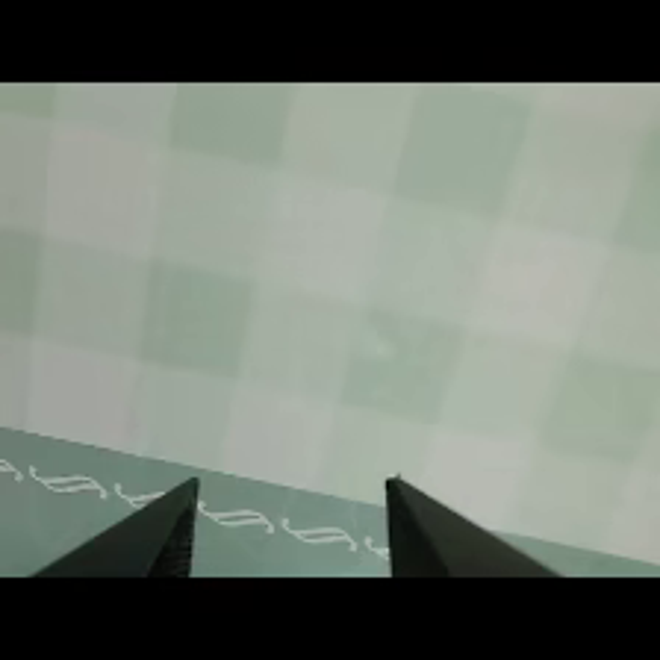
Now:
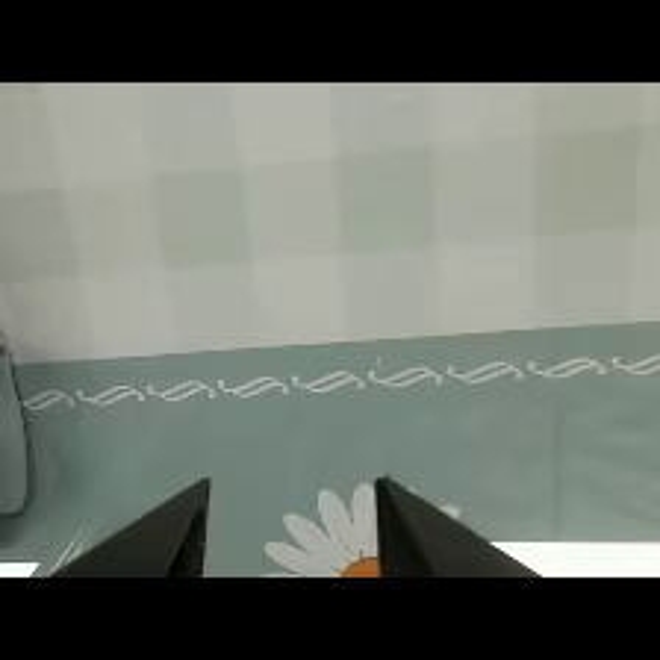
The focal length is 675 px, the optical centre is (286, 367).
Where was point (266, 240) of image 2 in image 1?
[645, 445]
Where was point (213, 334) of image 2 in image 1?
[535, 520]
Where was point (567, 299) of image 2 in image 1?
out of view
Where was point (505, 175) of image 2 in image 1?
out of view
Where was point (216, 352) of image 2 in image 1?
[530, 538]
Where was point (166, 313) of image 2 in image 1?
[494, 483]
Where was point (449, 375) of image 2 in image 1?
out of view
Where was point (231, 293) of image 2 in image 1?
[577, 485]
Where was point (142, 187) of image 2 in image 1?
[536, 348]
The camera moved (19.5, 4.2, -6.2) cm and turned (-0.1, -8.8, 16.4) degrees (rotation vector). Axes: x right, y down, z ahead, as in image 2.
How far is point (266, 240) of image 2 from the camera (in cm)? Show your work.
Match in image 1: (645, 445)
Lens distortion: small
Without the rotation = (645, 445) rotated by (0.1, 8.8, -16.4) degrees = (798, 321)
Shift in x = 798 − 266 = 532 px
Pixels from centre = 798 − 286 = 512 px
Depth = (focal length × move right − pixels from centre × move ahead) / shift = (675 × 19.5 − 512 × (-6.2)) / 532 = (13162.5 − (-3174.4)) / 532 = 16336.9 / 532 = 30.7 cm
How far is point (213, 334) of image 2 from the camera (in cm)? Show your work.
Match in image 1: (535, 520)
Lens distortion: small
Without the rotation = (535, 520) rotated by (0.1, 8.8, -16.4) degrees = (696, 433)
Shift in x = 696 − 213 = 483 px
Pixels from centre = 696 − 286 = 410 px
Depth = (focal length × move right − pixels from centre × move ahead) / shift = (675 × 19.5 − 410 × (-6.2)) / 483 = (13162.5 − (-2542)) / 483 = 15704.5 / 483 = 32.5 cm
